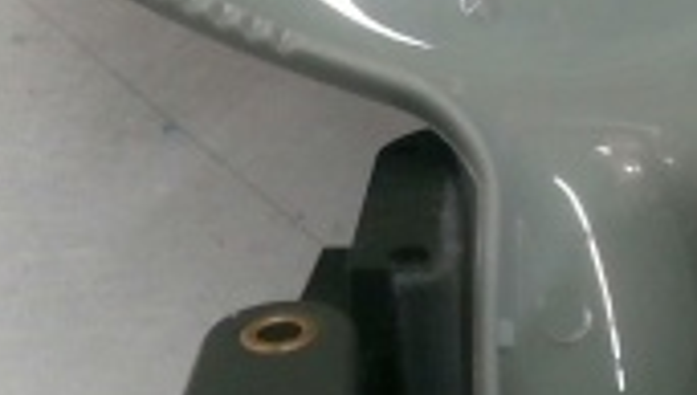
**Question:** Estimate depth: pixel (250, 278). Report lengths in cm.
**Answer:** 16.2 cm from the camera.

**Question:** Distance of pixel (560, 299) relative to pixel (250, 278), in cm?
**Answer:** Estimated: 7.9 cm.

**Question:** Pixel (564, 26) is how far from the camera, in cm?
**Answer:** I'd say 13.7 cm.

